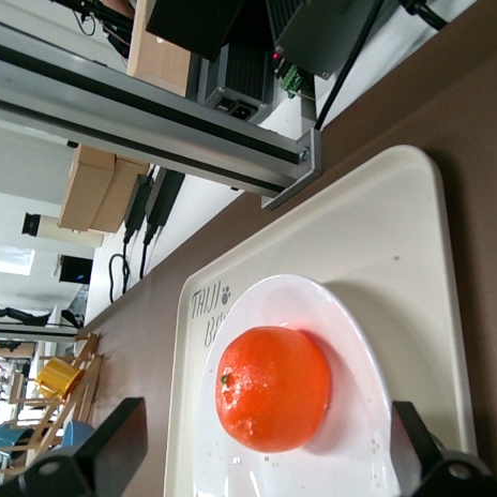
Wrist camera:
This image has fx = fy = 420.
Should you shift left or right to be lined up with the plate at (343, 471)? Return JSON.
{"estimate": "right"}

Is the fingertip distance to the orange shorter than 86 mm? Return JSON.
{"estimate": true}

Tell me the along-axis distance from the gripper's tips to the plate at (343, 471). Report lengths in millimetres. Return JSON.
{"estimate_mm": 60}

